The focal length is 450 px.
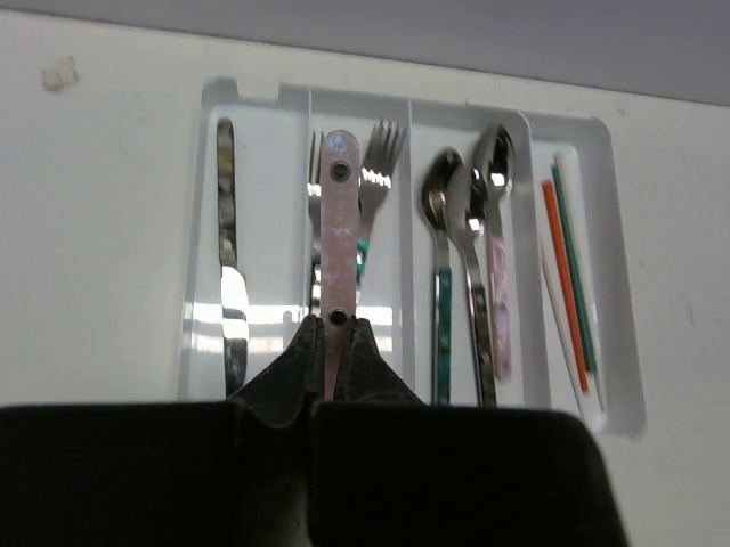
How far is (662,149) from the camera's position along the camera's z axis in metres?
0.448

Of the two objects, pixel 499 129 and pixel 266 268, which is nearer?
pixel 266 268

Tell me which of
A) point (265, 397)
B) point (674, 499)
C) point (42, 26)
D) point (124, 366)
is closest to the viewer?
point (265, 397)

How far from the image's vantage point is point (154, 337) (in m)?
0.317

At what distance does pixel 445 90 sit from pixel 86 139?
0.303m

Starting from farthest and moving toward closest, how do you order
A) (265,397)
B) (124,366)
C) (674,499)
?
(674,499), (124,366), (265,397)

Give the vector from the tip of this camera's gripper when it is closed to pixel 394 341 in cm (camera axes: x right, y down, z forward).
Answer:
(3.4, 3.2, 19.6)

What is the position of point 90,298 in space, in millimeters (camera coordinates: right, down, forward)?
(-188, 14, 314)

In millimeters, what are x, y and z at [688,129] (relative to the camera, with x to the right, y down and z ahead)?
(346, -155, 461)

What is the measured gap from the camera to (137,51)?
0.357m

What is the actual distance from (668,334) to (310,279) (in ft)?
1.085

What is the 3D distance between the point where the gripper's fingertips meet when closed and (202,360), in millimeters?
202

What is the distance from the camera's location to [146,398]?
30.8cm

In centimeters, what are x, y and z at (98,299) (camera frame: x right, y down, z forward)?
(-18.3, 1.5, 31.5)

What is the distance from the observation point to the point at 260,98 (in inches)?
14.02

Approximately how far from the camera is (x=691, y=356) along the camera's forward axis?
0.405 m

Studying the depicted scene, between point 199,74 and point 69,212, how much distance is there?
14.9 cm

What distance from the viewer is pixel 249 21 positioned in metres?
0.359

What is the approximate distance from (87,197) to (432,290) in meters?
0.271

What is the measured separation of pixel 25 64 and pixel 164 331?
23.2 cm

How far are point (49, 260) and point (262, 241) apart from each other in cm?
14.9

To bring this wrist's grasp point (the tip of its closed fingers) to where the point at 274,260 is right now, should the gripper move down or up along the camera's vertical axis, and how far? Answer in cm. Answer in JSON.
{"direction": "up", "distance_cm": 3.0}

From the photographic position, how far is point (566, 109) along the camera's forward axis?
0.433m

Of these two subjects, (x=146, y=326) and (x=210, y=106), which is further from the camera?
(x=210, y=106)

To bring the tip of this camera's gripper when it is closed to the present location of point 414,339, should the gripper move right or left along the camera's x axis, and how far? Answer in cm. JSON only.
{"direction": "right", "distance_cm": 5.0}

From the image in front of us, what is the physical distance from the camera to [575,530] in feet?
0.093

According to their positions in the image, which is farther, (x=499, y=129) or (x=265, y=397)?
(x=499, y=129)
